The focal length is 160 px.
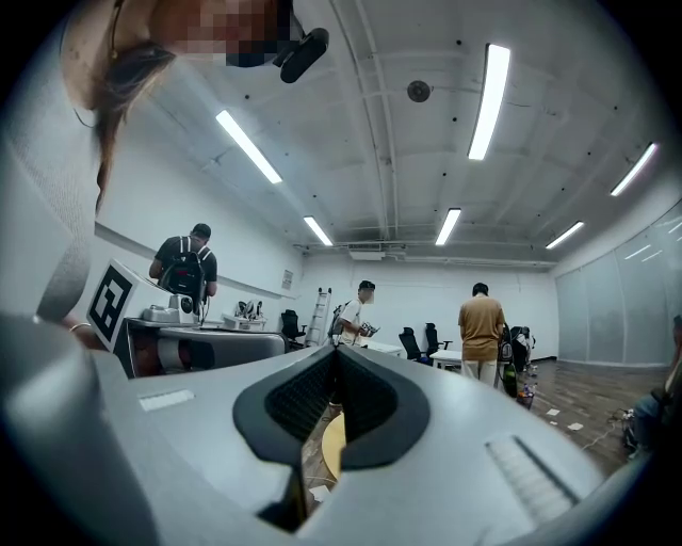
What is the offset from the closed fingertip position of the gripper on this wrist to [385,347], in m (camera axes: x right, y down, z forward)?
(0.622, 1.002, 1.856)

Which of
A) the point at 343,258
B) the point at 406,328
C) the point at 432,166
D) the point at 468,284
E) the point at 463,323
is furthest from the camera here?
the point at 343,258

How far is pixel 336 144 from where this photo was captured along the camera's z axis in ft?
6.28

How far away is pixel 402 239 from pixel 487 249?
2.14 meters

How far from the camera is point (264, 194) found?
2.85 meters

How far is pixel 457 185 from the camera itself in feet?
7.48

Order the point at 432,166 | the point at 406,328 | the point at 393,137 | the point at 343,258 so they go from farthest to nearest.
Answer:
the point at 343,258 > the point at 406,328 > the point at 432,166 > the point at 393,137

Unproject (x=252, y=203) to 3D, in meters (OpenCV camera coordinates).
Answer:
(-1.830, -1.358, 3.037)

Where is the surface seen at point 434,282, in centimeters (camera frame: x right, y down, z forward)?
(232.2, 35.5, 357.8)

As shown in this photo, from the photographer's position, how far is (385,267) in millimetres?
4107

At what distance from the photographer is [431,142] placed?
5.606ft

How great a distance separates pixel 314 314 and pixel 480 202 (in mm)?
4714

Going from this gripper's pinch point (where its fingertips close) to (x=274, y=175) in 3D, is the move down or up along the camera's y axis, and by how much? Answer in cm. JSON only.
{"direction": "up", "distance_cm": 125.0}

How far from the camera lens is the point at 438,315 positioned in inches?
130.97

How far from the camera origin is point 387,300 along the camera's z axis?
3840mm

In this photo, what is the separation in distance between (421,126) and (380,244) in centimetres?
255.5

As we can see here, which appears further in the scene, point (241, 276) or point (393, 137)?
point (241, 276)

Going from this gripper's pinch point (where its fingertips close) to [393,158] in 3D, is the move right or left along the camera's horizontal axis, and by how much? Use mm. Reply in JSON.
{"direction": "right", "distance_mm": 775}

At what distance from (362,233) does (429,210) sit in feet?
5.42

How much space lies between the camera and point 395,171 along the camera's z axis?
229.4 cm

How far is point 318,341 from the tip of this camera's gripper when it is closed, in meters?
4.39

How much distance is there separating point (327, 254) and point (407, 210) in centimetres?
258.0

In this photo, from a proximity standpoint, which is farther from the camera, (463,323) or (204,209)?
(204,209)

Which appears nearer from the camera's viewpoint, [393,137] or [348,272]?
[393,137]

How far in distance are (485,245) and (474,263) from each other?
515 millimetres

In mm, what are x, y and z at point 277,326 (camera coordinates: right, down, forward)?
(-1634, 1589, 4017)

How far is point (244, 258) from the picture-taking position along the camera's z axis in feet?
9.95
